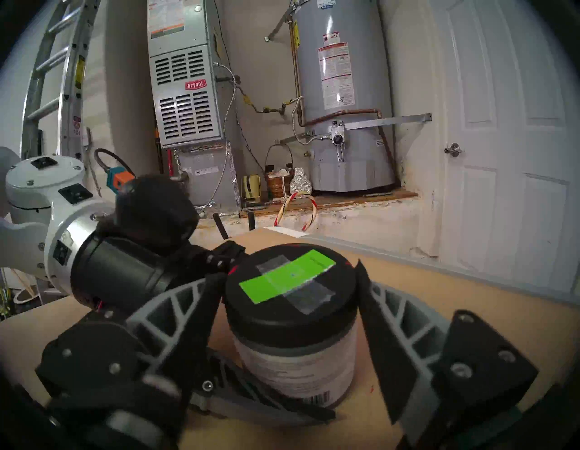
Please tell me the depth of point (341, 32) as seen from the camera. Maybe 117.6 centimeters.
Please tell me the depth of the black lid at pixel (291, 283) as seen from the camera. Maybe 10.4 centimeters.
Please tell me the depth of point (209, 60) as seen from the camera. Maybe 106.2 centimeters.
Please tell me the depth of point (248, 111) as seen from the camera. Maybe 174.7 centimeters.
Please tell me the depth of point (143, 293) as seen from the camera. Maybe 10.5 centimeters.
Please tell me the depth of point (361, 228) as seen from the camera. Maybe 132.3 centimeters.
